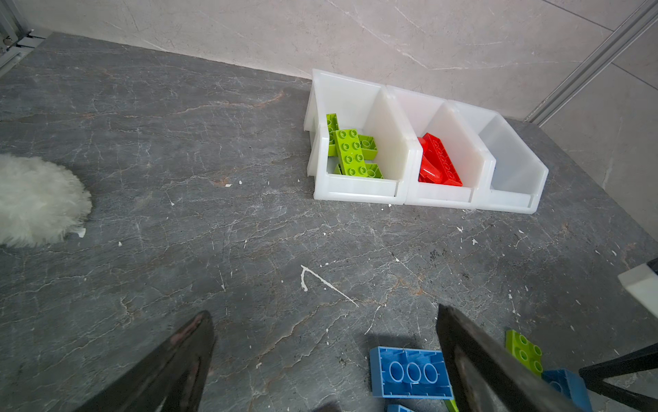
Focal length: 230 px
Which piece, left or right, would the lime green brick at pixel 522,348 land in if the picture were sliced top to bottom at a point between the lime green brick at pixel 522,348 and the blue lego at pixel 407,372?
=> right
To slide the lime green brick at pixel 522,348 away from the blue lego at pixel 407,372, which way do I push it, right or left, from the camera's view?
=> right
